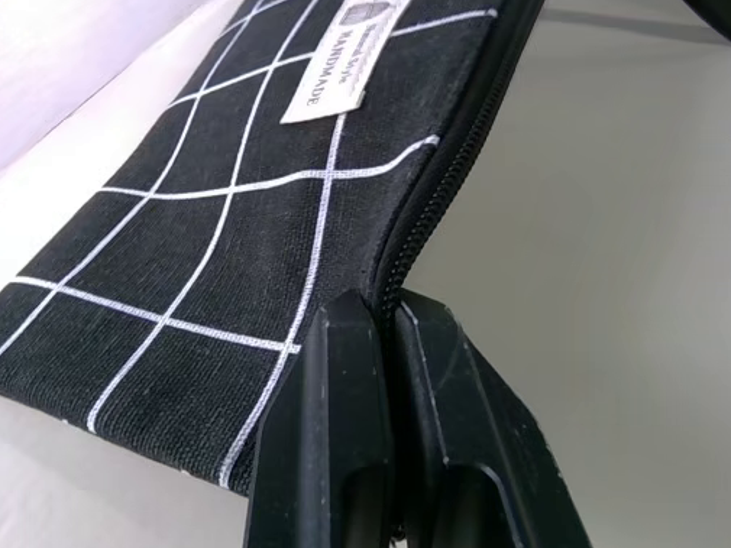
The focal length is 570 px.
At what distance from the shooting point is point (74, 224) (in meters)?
0.180

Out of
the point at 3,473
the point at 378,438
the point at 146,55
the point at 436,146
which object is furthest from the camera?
the point at 146,55

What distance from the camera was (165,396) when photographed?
11.6 cm

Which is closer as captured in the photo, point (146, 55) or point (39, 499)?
point (39, 499)

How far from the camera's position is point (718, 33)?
0.230 meters

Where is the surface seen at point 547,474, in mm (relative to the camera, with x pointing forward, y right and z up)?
(62, 20, -22)

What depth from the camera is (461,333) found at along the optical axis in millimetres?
77

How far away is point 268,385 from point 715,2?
21.9 cm

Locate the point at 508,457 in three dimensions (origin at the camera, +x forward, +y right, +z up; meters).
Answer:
(0.062, 0.015, -0.020)

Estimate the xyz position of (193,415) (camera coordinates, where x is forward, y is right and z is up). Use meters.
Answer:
(0.110, -0.034, -0.028)

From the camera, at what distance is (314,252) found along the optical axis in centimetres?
12.0

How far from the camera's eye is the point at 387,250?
0.095 meters

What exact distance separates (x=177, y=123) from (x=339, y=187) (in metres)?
0.096

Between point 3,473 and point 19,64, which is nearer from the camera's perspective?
point 3,473

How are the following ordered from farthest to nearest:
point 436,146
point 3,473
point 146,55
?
point 146,55, point 3,473, point 436,146

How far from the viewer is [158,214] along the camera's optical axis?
0.160 m

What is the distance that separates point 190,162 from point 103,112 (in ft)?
0.331

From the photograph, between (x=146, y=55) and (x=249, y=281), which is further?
(x=146, y=55)

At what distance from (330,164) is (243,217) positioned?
0.086 ft

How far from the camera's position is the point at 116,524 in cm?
12.8

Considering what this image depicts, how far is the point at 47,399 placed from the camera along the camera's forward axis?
13.1 centimetres

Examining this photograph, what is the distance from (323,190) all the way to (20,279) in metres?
0.105

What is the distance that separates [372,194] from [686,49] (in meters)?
0.178
